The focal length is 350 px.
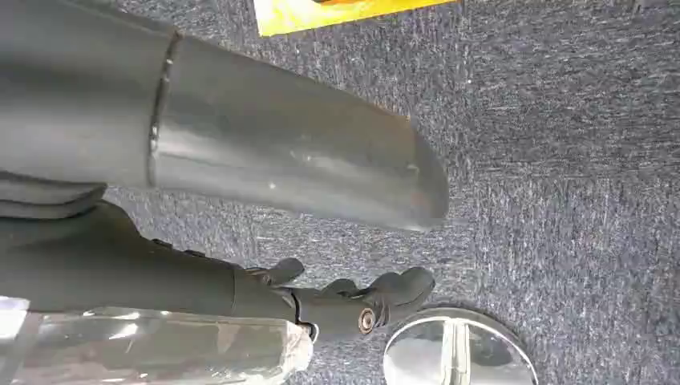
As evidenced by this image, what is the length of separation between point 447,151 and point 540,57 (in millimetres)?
201

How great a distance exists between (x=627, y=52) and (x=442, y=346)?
1.981ft

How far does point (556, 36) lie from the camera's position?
0.518 metres

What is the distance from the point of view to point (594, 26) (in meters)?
0.501

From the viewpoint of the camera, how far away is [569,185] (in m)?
0.571

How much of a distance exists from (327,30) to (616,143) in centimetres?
51.1

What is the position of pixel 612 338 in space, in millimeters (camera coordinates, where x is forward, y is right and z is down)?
(620, 490, 259)

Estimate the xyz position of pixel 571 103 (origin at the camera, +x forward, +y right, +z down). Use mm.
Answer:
(536, 360, -142)

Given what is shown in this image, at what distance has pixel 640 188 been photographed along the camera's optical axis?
0.539m

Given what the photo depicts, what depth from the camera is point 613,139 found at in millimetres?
533

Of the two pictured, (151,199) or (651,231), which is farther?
(151,199)

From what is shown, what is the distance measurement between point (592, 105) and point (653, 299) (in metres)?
0.349

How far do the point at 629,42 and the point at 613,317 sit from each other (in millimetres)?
457

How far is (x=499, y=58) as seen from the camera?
0.551 metres

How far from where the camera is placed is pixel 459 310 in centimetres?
69.8

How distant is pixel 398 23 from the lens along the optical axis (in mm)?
586

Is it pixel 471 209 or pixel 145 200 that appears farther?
pixel 145 200

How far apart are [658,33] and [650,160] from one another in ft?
0.592

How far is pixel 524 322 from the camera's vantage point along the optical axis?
0.663m

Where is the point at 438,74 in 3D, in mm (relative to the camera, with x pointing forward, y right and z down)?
(589, 166, -204)
